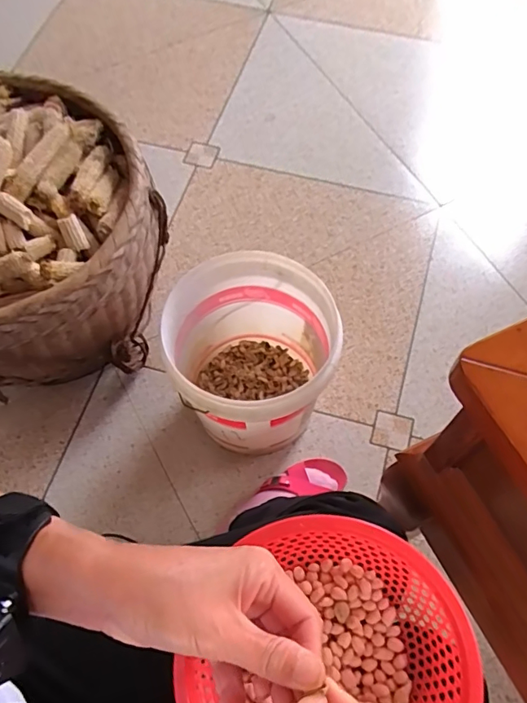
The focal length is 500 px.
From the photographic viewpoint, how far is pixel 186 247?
114.8 cm

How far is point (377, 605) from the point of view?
331 millimetres

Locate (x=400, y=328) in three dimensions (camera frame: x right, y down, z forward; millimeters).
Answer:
(278, -37, 1036)

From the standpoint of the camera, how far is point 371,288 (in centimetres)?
109.0

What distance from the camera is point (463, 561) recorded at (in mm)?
515

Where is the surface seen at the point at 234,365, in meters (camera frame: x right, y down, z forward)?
(-0.053, 0.034, 0.944)

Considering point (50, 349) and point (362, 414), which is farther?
point (362, 414)

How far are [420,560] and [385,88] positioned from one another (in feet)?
4.666

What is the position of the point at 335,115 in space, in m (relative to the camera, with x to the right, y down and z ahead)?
(0.183, -0.572, 1.385)

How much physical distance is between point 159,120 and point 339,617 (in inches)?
49.48

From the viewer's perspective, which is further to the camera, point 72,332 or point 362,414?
point 362,414

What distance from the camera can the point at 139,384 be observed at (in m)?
0.966

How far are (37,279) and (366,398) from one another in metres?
0.594

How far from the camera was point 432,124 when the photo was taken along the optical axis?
4.637ft

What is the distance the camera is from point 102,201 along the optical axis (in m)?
0.853

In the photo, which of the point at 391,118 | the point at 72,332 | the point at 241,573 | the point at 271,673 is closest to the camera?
the point at 271,673

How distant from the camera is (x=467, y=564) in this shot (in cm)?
51.0

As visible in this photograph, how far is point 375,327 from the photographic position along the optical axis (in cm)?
104.2

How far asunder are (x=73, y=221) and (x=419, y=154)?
0.884 metres

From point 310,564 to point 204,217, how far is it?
979 mm

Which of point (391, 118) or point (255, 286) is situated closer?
point (255, 286)

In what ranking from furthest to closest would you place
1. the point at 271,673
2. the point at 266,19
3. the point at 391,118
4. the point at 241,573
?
the point at 266,19, the point at 391,118, the point at 241,573, the point at 271,673

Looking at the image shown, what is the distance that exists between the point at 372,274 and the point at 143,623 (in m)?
0.979
